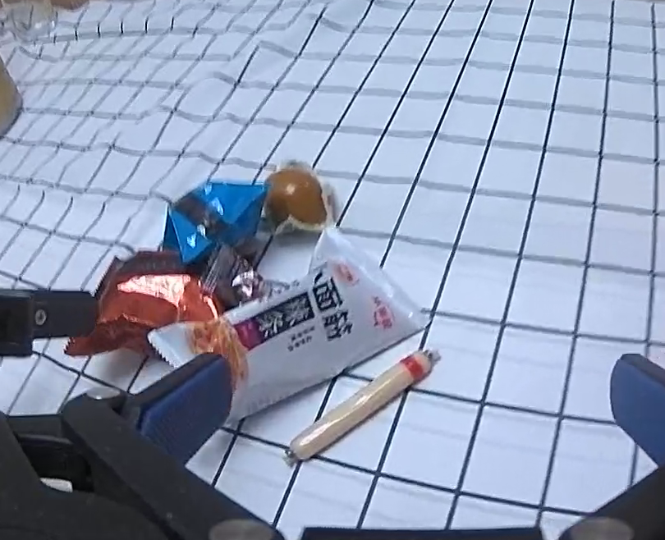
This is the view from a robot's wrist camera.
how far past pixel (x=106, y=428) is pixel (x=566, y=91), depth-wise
About 13.0 in.

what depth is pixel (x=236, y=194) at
About 13.5 in.

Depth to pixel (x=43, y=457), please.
About 3.2 in.

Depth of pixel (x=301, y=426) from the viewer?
About 11.6 in.

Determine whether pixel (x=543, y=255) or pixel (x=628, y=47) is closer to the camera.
Pixel (x=543, y=255).

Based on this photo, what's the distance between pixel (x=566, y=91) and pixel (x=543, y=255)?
About 6.3 in.

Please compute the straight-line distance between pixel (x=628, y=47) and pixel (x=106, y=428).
About 19.2 in.

